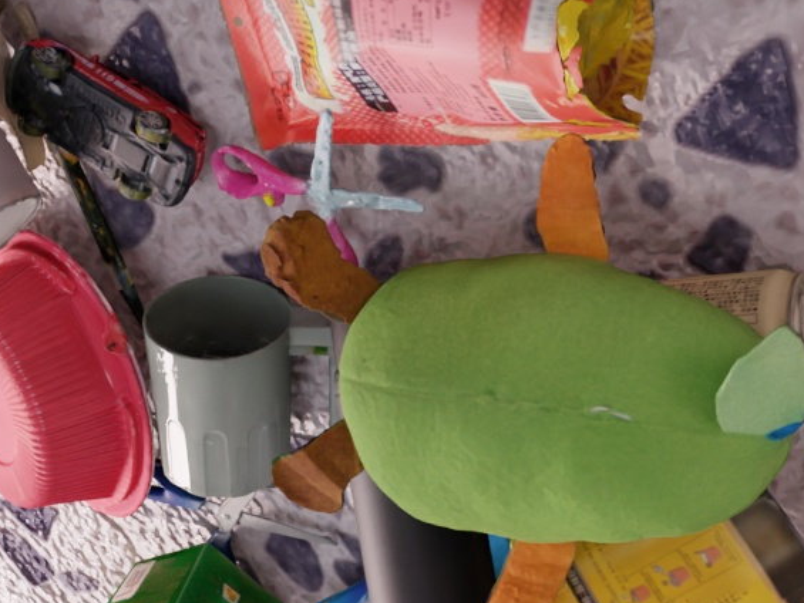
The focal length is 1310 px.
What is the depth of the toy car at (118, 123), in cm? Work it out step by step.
Opposite edges: (10, 62), (197, 180)
Real size across the line of sight: about 12.0 cm
Size in pixels = sqrt((197 - 10)^2 + (180 - 62)^2) = 221 px
Distance from the camera = focal length * real size / size in pixels = 1310 * 12.0 / 221 = 71.1 cm
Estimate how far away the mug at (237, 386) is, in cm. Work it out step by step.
Opposite edges: (234, 275), (234, 497)
Real size across the line of sight: about 12.7 cm
Size in pixels = 497 - 275 = 222 px
Distance from the camera = focal length * real size / size in pixels = 1310 * 12.7 / 222 = 74.9 cm
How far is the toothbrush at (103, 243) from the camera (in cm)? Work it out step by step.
Opposite edges: (54, 145), (140, 332)
Real size across the line of sight: about 12.4 cm
Size in pixels = sqrt((140 - 54)^2 + (332 - 145)^2) = 206 px
Distance from the camera = focal length * real size / size in pixels = 1310 * 12.4 / 206 = 78.9 cm
